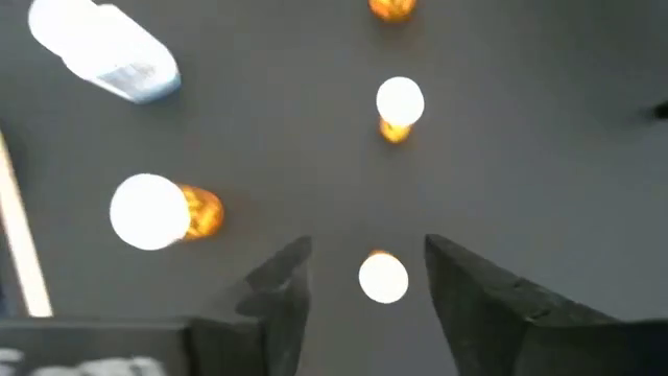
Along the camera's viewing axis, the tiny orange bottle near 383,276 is 19.9cm out.
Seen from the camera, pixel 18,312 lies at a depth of 28.8cm.
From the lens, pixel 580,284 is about 23.8cm away.
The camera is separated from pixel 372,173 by 26.2cm.
